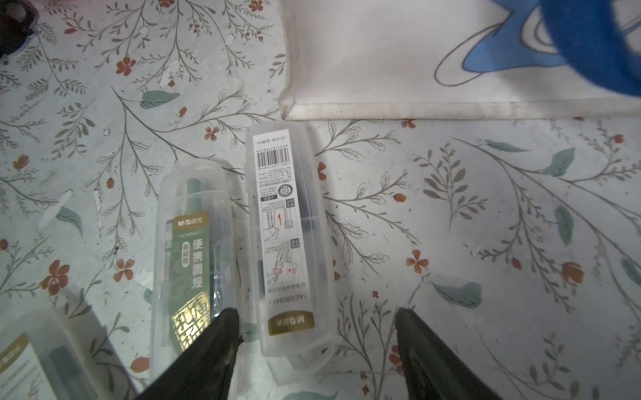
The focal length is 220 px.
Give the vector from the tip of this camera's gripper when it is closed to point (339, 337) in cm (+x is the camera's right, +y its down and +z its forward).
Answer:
(1.2, 2.5, 3.4)

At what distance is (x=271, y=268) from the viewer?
12.4 centimetres

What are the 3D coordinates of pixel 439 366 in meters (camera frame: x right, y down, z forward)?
(0.036, 0.047, 0.066)

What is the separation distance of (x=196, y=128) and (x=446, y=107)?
0.190m

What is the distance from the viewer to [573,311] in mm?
125

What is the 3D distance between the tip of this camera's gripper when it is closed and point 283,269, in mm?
37

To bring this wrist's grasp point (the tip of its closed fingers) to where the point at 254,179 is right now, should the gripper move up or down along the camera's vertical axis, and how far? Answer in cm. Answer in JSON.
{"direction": "up", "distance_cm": 6.0}

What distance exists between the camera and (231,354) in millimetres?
86

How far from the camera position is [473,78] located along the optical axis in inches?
5.99

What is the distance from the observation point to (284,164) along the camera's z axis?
14.1cm

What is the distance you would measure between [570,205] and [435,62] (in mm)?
120

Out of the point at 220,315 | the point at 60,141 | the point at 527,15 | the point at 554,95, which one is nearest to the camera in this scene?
the point at 220,315

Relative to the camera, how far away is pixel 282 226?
130 millimetres

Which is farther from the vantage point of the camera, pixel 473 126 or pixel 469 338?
pixel 473 126

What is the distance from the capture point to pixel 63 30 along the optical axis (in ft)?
0.700

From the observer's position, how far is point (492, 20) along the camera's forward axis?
118 mm

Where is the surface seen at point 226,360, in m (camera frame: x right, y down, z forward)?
(-0.033, 0.056, 0.082)

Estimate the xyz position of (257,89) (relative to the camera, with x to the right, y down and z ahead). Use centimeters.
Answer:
(-4.8, -8.0, 18.1)

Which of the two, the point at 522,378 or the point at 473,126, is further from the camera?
the point at 473,126

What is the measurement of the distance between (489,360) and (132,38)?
35.3 cm

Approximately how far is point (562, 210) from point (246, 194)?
20.5cm

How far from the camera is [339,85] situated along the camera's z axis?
16.3 centimetres

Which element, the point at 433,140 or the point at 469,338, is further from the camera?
the point at 433,140

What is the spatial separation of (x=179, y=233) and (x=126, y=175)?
0.077m

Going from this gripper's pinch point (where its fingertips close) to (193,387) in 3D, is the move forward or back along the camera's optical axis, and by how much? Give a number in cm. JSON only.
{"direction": "back", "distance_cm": 3.3}

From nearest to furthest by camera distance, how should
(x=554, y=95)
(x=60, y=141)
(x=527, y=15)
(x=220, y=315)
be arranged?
1. (x=220, y=315)
2. (x=527, y=15)
3. (x=554, y=95)
4. (x=60, y=141)

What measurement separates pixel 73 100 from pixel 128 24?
0.274ft
